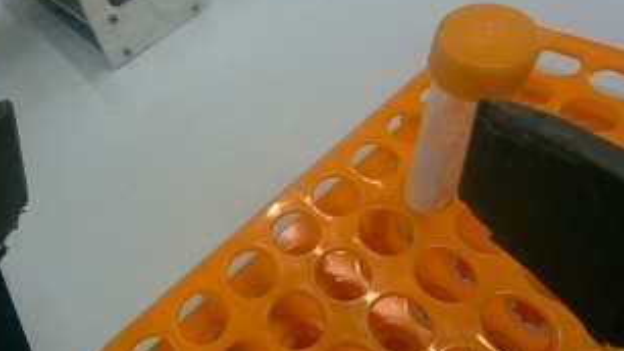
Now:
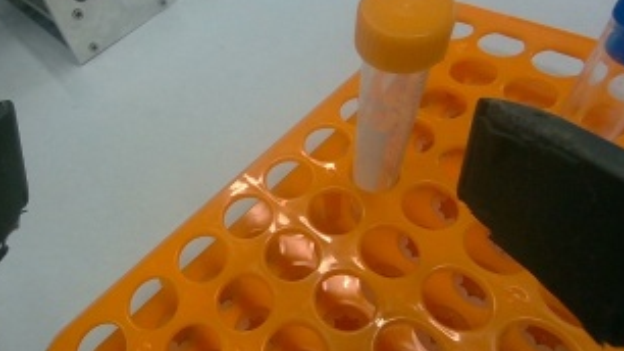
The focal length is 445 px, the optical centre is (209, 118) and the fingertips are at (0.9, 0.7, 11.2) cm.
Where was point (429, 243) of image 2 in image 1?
[486, 268]
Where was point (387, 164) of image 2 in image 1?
[444, 186]
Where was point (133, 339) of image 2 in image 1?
out of view
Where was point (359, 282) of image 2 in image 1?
[409, 304]
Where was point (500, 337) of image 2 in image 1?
out of view
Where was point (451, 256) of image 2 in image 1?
[511, 282]
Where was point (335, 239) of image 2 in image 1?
[387, 260]
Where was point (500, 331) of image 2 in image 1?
out of view
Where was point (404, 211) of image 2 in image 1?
[459, 233]
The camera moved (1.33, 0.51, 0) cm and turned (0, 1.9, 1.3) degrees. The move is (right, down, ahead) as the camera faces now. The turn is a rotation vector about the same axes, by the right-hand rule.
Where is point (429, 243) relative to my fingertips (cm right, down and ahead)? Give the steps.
In image 1: (486, 268)
Lens distortion: small
With the camera's turn undone = (486, 268) rotated by (0, -1.9, -1.3) degrees = (469, 259)
Disparity in x = 469 − 429 = 40 px
Pixels from centre = 469 − 209 = 260 px
Depth = (focal length × move right − pixels from centre × move ahead) ÷ disparity = (445 × 1.33 − 260 × 0) ÷ 40 = (591.85 − 0) ÷ 40 = 591.85 ÷ 40 = 14.8 cm
Right of the camera = (x − centre x) × depth ÷ focal length = (429 − 209) × 14.8 ÷ 445 = 7.3 cm
Down from the camera = (y − centre y) × depth ÷ focal length = (243 − 118) × 14.8 ÷ 445 = 4.2 cm
From the fingertips = (right, down, depth) − fingertips = (7.3, 4.2, 14.8) − (0.9, 0.7, 11.2) = (6.4, 3.5, 3.6) cm
Between the fingers? no
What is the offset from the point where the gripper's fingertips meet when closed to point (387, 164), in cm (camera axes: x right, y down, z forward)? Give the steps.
In image 1: (444, 186)
Lens distortion: small
With the camera's turn undone = (444, 186) rotated by (0, -1.9, -1.3) degrees = (427, 180)
Disparity in x = 427 − 387 = 40 px
Pixels from centre = 427 − 209 = 218 px
Depth = (focal length × move right − pixels from centre × move ahead) ÷ disparity = (445 × 1.33 − 218 × 0) ÷ 40 = (591.85 − 0) ÷ 40 = 591.85 ÷ 40 = 14.8 cm
Right of the camera = (x − centre x) × depth ÷ focal length = (387 − 209) × 14.8 ÷ 445 = 5.9 cm
Down from the camera = (y − centre y) × depth ÷ focal length = (164 − 118) × 14.8 ÷ 445 = 1.5 cm
From the fingertips = (right, down, depth) − fingertips = (5.9, 1.5, 14.8) − (0.9, 0.7, 11.2) = (5.0, 0.8, 3.6) cm
Between the fingers? no
